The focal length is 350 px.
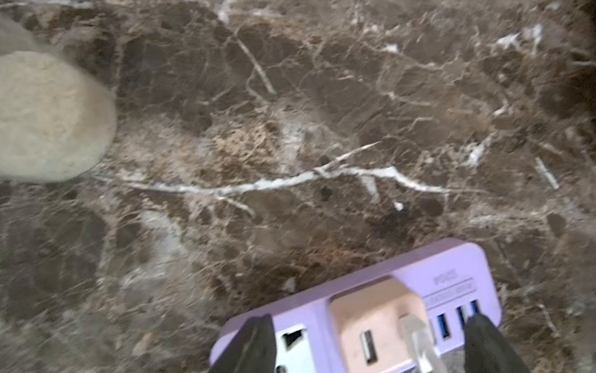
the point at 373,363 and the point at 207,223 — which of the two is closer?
the point at 373,363

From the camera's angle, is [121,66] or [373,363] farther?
[121,66]

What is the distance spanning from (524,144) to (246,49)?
210 millimetres

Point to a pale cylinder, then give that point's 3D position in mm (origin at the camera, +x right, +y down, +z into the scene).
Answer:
(24, 114), at (-109, -29, 165)

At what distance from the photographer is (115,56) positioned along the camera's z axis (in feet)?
0.775

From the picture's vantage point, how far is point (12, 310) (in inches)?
9.04

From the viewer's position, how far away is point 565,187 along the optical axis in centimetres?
23.6

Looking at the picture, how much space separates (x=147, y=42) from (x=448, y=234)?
229 mm

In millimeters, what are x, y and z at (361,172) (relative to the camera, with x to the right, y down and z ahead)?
(43, -9, 235)

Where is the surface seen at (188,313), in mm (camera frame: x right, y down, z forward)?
(-59, 66, 230)

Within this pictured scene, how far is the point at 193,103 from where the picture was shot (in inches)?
9.27

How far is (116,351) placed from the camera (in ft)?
0.750

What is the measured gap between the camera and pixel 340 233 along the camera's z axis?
0.233 meters

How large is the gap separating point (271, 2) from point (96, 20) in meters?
0.108

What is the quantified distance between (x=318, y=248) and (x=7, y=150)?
0.155 m

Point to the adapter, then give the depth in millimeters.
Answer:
(376,334), 155 millimeters

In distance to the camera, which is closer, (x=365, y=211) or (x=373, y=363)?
(x=373, y=363)

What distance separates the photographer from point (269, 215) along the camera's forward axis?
0.233 metres

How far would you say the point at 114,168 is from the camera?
0.765 feet
